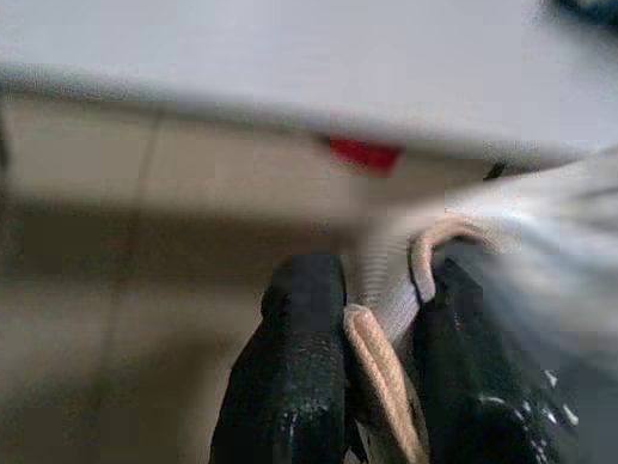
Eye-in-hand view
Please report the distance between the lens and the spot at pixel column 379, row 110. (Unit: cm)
approx. 33.8 cm
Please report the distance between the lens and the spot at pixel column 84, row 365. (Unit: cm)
approx. 86.0 cm
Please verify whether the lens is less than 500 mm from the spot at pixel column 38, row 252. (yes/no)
no
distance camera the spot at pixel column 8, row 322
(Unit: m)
approx. 0.871 m
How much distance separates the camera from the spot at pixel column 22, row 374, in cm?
approx. 83.9 cm
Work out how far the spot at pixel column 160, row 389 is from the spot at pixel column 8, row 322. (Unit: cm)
approx. 29.2 cm
